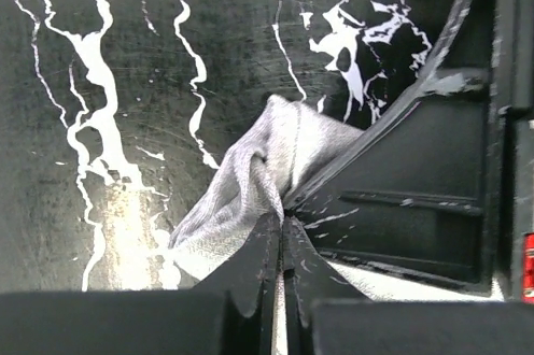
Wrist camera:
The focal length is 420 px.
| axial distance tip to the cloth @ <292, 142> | 27 mm |
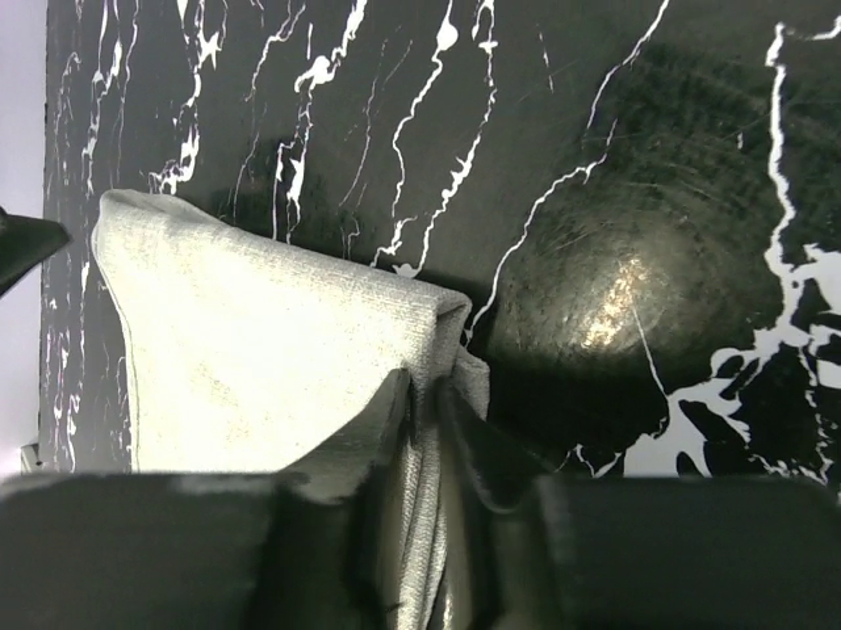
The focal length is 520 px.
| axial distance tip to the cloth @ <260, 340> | 39 mm |
